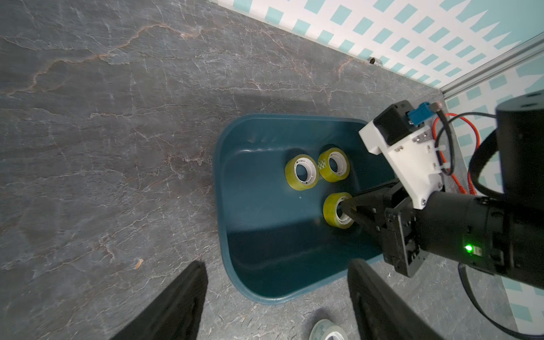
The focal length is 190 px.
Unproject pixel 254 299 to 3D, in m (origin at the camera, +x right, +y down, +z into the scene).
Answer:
(-0.016, 0.101, 0.152)

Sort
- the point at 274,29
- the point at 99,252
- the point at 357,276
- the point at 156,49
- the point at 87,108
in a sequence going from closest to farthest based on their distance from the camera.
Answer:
the point at 357,276
the point at 99,252
the point at 87,108
the point at 156,49
the point at 274,29

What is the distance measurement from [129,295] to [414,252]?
270 mm

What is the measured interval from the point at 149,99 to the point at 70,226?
13.7 cm

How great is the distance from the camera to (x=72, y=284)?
0.158 m

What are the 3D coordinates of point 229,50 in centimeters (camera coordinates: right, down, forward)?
(-6.6, -15.9, 28.2)

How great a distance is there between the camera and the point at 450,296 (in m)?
0.353

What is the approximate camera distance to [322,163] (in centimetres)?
28.5

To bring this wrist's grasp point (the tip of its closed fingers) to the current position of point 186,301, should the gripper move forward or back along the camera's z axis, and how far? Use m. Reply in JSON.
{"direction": "back", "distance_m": 0.019}

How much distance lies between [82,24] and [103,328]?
286 mm

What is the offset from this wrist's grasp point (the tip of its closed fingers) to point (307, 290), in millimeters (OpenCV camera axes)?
(31, 58, 80)

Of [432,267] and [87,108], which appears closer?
[87,108]

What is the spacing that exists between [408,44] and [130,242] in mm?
620

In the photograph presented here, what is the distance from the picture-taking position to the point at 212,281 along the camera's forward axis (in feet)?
0.658

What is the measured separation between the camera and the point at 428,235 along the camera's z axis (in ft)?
0.590

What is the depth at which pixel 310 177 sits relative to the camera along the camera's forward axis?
26.8cm

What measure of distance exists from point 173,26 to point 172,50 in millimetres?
37

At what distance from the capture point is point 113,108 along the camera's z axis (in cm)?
20.2

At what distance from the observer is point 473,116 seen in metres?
0.565

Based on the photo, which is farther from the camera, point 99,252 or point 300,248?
point 300,248

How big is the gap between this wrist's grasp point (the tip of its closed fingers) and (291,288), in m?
0.098

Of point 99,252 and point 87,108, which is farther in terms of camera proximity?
point 87,108

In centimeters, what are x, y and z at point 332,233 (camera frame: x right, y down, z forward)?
(8.4, 9.3, 27.4)

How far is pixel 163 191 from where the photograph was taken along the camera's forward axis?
7.96 inches

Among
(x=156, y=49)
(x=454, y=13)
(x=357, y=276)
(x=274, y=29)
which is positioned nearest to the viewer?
(x=357, y=276)

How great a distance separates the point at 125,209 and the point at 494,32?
76.4 cm

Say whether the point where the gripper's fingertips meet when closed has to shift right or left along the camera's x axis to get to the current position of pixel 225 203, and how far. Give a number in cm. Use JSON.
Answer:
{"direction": "left", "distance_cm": 5.7}
